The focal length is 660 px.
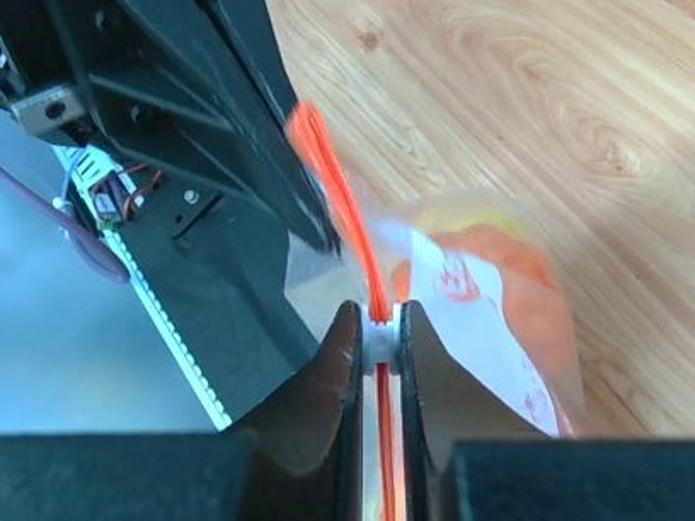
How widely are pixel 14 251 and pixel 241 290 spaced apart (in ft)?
0.822

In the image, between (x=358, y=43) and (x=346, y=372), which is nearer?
(x=346, y=372)

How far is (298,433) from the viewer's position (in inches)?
3.11

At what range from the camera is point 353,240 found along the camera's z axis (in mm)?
160

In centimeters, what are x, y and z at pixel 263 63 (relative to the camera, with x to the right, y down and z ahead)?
(-2.0, -4.6, 15.3)

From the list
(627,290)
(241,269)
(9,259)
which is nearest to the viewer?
(627,290)

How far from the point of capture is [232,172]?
7.00 inches

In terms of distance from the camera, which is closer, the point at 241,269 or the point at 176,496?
the point at 176,496

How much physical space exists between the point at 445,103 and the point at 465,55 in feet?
0.120

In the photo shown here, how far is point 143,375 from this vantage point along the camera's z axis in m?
0.493

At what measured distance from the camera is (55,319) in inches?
21.64

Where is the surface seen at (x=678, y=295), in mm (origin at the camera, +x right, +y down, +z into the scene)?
(178, 19, 344)

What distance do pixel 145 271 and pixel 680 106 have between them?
390mm

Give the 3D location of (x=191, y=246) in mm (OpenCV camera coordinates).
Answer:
(-115, -11, 500)

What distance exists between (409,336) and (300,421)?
1.61 inches

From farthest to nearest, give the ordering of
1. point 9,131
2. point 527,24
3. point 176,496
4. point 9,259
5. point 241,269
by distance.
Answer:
point 9,131
point 9,259
point 241,269
point 527,24
point 176,496

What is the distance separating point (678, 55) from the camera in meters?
0.372

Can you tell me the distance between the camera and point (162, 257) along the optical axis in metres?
0.510

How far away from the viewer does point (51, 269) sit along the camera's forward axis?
1.855 feet

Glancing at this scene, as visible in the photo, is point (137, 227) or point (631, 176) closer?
point (631, 176)

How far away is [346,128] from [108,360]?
0.821 feet

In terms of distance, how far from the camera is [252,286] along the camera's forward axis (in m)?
0.467
